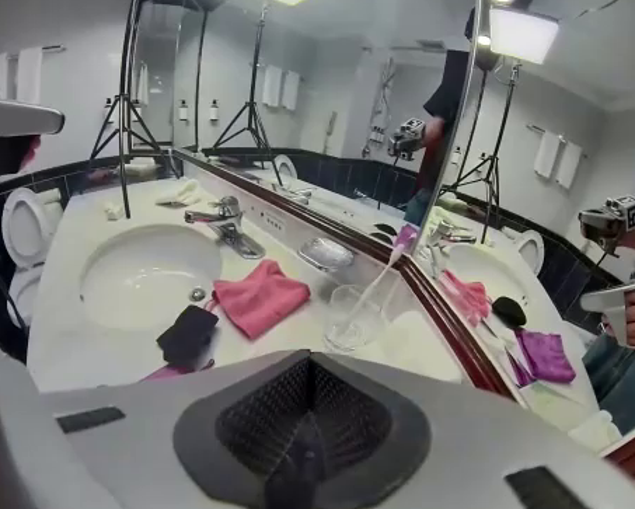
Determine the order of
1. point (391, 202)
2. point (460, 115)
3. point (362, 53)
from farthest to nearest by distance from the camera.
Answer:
point (391, 202) → point (362, 53) → point (460, 115)

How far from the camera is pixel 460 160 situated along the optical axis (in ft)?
5.17

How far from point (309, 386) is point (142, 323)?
358mm

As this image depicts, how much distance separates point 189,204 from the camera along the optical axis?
710 mm

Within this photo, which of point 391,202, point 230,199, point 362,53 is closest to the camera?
point 230,199

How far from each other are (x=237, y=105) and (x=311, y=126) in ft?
2.71

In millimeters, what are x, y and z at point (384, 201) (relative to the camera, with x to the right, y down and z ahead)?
(874, -684, 2610)

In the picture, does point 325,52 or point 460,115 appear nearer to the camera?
point 460,115

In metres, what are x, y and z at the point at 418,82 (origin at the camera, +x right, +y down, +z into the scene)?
(1.062, -1.773, 1.679)

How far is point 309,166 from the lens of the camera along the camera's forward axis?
221.7 centimetres

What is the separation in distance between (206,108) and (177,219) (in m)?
1.31

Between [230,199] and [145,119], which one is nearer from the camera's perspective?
[230,199]

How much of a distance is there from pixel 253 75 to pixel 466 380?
4.457ft

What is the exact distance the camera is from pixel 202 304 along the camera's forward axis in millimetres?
351

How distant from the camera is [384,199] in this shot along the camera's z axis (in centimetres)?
260.2

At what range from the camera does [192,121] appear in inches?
51.83

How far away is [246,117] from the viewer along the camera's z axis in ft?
5.04

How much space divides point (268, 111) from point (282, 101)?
172 mm

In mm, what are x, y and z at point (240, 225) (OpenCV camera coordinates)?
(-216, -81, 565)

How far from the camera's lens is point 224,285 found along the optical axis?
0.37 m

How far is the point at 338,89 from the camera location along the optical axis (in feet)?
5.55

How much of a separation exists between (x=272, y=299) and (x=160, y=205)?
0.65m

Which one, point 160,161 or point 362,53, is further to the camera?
point 362,53
